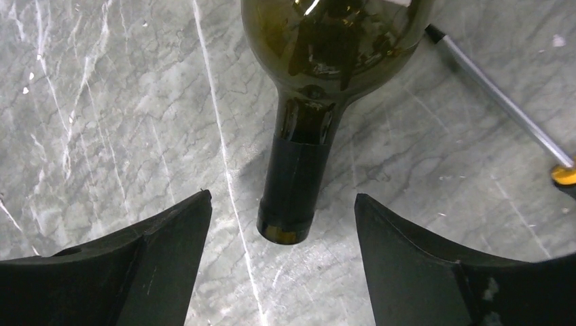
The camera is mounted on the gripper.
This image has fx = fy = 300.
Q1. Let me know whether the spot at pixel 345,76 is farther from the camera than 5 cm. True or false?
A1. true

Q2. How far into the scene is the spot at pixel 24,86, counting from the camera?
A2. about 18.9 cm

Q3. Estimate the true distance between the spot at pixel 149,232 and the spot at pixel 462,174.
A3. about 15.6 cm

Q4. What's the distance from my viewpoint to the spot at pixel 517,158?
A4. about 15.6 cm

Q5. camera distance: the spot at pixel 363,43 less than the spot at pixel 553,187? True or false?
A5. true

